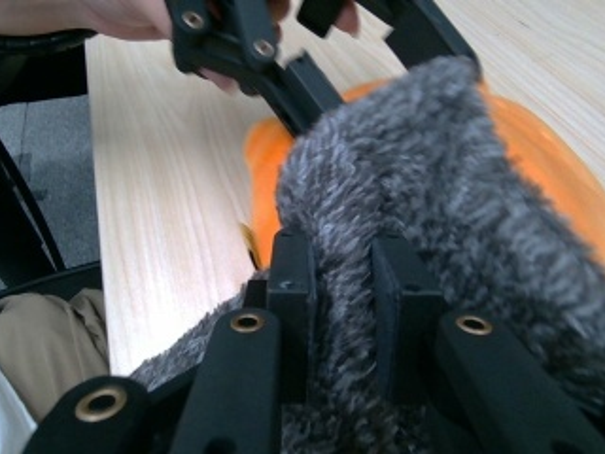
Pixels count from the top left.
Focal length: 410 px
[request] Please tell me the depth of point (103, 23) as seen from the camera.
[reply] Roughly 20.3 centimeters from the viewpoint.
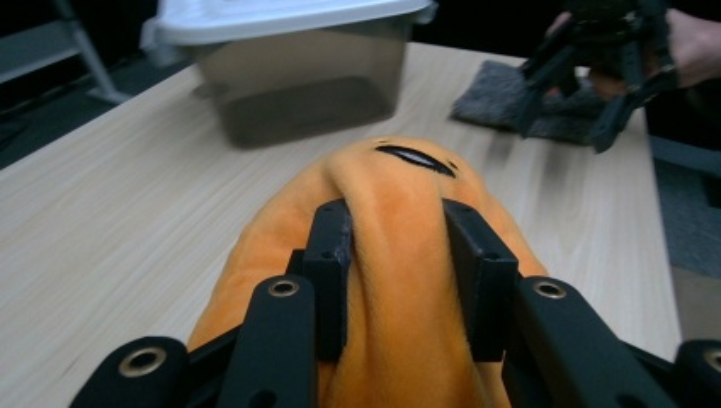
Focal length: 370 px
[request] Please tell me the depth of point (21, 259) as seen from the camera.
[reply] Roughly 29.7 centimeters from the viewpoint.
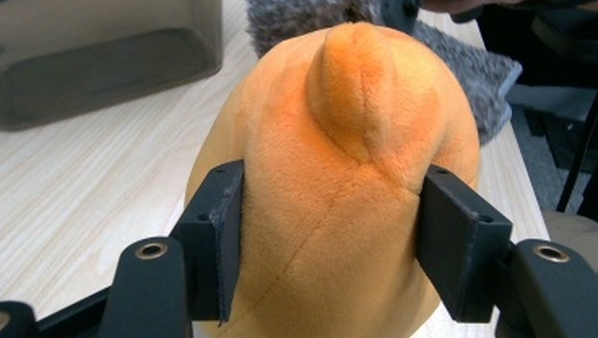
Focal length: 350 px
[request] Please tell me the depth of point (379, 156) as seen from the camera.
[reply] Roughly 8.4 centimeters from the viewpoint.
